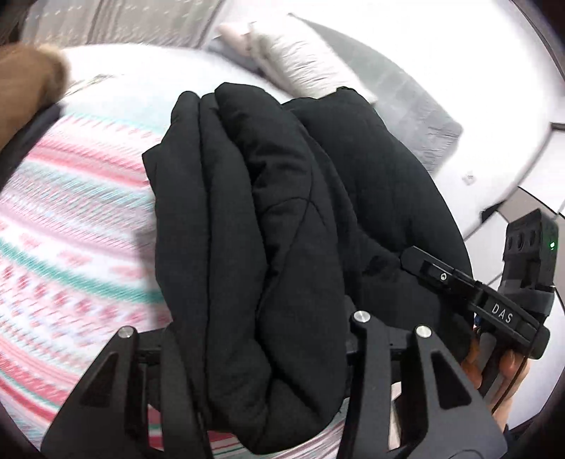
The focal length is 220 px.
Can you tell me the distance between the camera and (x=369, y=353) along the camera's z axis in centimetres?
6.2

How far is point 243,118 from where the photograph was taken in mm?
116

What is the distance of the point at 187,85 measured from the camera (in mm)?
539

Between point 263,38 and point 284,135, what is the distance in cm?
148.0

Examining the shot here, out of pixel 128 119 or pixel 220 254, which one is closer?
pixel 220 254

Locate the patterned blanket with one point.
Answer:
[71, 230]

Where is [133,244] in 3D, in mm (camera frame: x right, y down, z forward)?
(-159, 22, 204)

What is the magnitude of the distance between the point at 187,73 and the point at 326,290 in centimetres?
88.6

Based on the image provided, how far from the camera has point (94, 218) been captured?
0.188m

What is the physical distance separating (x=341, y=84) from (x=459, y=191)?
3.867 feet

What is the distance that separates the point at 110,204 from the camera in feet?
0.692

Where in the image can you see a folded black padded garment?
(283, 177)

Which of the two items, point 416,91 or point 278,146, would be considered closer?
point 278,146

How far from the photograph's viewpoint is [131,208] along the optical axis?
0.227m

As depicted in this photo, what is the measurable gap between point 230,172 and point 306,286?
6.2 cm

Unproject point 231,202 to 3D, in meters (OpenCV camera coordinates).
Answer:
(-0.019, -0.009, 0.092)

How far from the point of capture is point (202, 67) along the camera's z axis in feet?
2.496

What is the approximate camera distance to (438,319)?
12.2 cm

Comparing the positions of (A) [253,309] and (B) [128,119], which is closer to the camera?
(A) [253,309]
